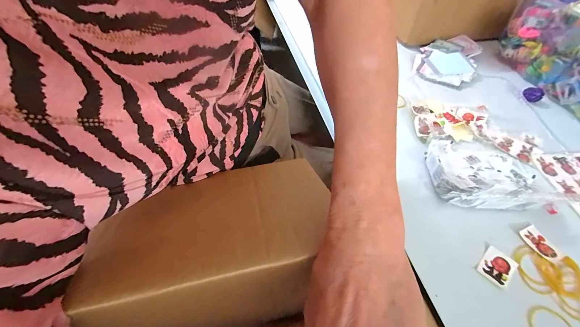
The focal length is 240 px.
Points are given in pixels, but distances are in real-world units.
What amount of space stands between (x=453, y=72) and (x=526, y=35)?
15.0 cm

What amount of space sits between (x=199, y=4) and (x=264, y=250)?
0.21 m

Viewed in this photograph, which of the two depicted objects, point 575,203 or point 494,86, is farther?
point 494,86

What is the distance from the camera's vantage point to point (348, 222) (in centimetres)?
16.2

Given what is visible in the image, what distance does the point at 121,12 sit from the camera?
0.17 m

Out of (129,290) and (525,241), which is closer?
(129,290)

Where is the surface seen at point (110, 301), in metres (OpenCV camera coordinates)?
(-0.119, 0.092, 0.162)

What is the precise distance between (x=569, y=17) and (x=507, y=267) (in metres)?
0.44

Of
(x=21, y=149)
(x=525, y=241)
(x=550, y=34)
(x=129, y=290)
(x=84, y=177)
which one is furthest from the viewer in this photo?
(x=550, y=34)

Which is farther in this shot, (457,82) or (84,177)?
(457,82)

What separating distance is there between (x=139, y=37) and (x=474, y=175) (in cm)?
40.6

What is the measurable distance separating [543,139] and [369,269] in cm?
42.9

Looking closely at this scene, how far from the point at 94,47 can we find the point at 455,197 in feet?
1.22

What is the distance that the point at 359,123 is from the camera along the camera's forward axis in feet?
0.57

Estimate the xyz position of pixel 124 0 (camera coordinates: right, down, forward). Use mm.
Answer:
(-112, -110, 166)

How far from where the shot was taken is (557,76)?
443 mm

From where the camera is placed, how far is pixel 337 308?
147mm

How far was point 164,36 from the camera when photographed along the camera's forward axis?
0.20 metres

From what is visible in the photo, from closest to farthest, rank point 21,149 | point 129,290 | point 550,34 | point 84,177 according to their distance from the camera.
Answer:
point 21,149 → point 84,177 → point 129,290 → point 550,34

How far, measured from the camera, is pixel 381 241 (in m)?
0.15

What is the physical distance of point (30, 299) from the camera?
5.67 inches

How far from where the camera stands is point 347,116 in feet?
0.59

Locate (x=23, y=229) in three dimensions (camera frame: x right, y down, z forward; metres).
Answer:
(-0.137, 0.034, 0.125)
